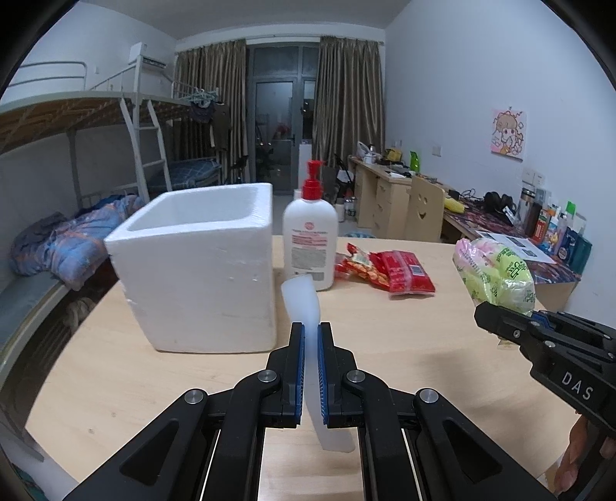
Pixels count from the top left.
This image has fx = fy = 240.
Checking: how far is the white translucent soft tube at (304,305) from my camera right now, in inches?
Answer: 4.9 in
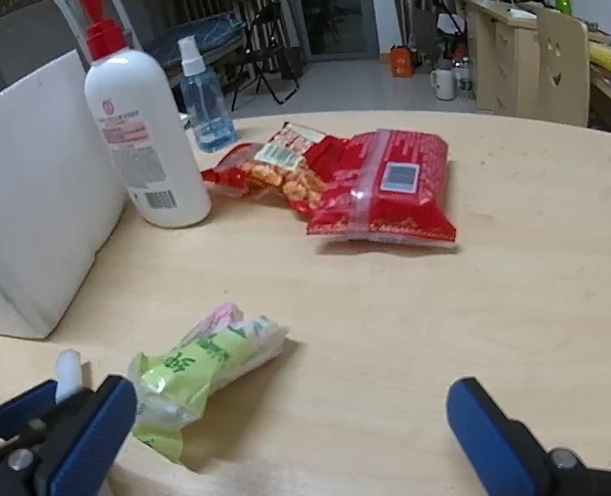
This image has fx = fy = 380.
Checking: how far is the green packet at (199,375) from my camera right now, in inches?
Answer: 5.1 in
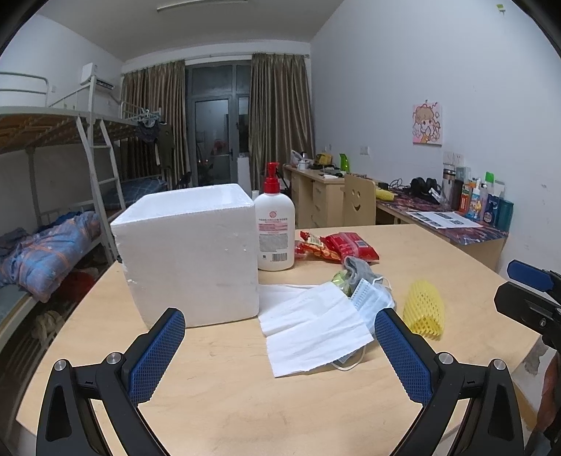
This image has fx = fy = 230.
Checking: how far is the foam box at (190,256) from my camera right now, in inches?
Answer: 9.4 in
